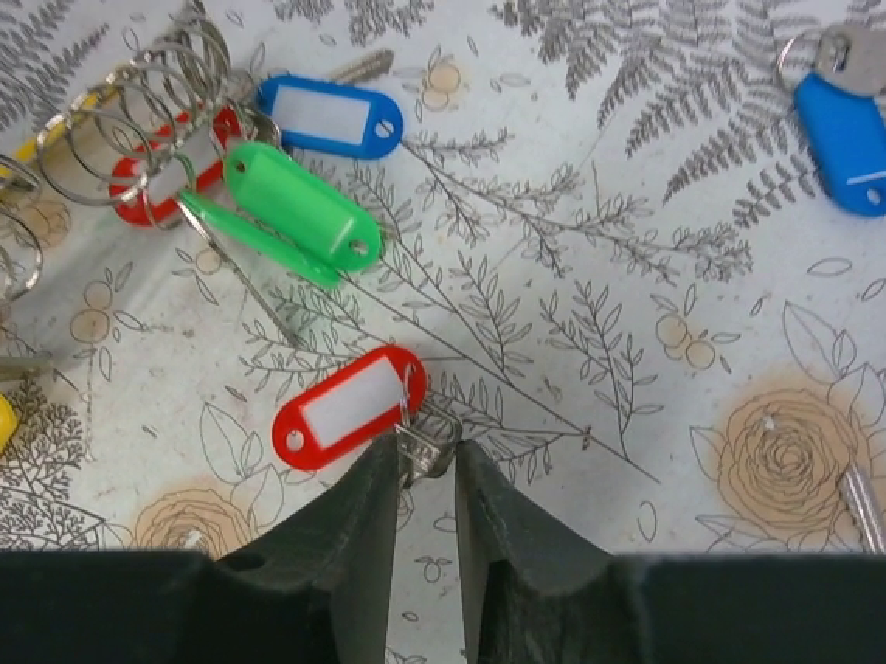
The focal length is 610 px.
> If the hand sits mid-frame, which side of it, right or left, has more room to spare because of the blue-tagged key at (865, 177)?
left
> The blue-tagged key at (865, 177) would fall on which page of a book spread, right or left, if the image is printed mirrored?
left
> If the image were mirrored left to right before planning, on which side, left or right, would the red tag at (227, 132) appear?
right
